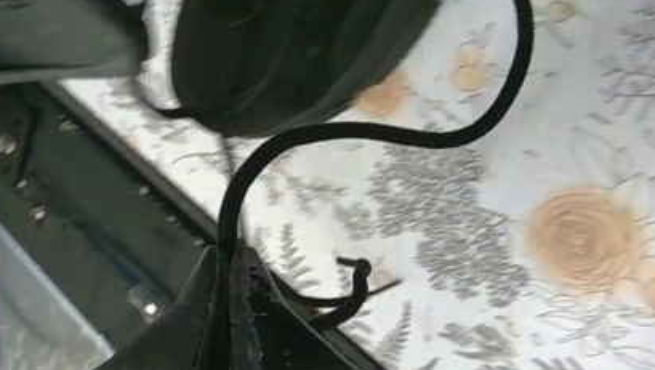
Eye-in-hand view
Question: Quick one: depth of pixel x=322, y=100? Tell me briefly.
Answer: 28.8 cm, roughly.

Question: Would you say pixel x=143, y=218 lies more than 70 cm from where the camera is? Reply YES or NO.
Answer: NO

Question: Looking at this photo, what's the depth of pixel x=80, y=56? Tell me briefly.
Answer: Close to 19.6 cm.

